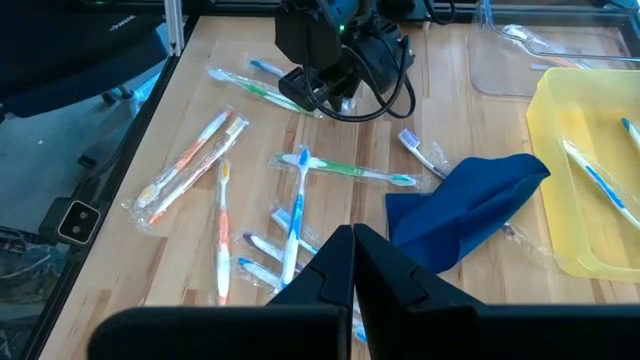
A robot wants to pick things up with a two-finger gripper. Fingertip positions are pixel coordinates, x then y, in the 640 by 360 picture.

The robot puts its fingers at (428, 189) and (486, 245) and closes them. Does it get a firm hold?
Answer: Yes

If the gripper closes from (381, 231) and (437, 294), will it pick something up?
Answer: No

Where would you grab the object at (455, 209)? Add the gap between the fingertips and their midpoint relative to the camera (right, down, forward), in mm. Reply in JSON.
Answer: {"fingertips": [[436, 182], [497, 236]], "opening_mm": 90, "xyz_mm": [164, 34, 382]}

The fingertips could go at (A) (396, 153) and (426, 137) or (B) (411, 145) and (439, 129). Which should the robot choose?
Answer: A

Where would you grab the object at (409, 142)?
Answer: [[399, 151], [420, 136]]

